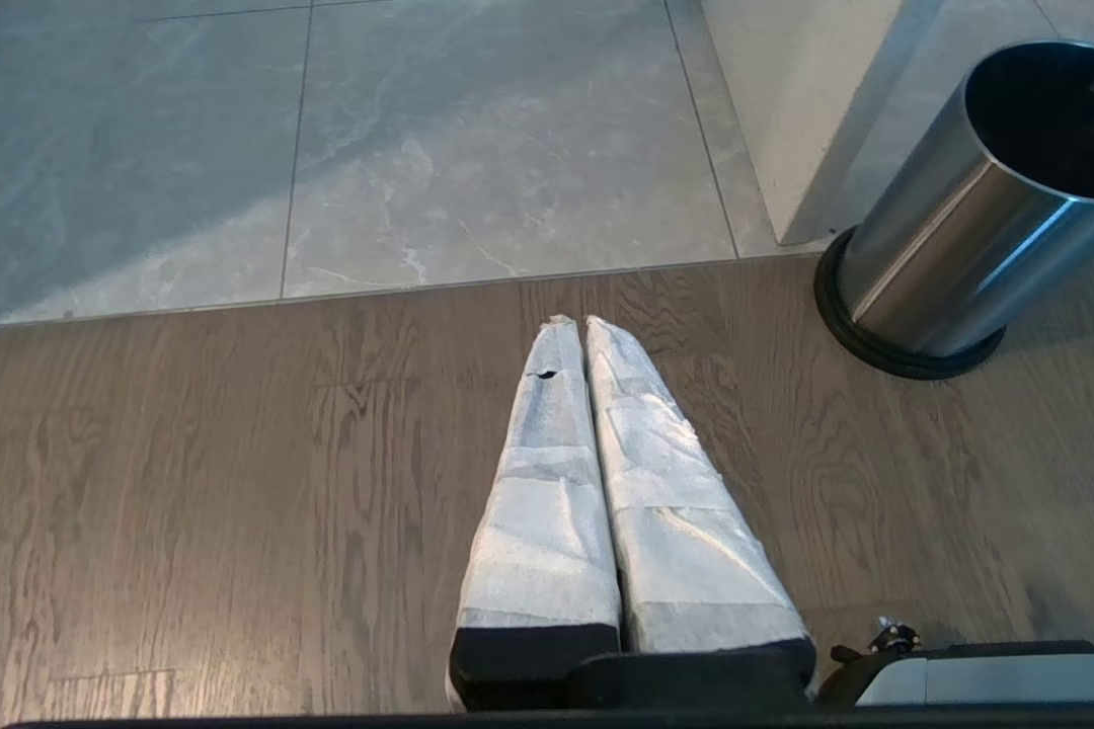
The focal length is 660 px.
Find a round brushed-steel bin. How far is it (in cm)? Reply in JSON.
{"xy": [993, 211], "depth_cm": 57.4}
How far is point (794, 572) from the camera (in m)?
0.695
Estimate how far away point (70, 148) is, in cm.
100.4
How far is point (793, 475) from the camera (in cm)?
74.3
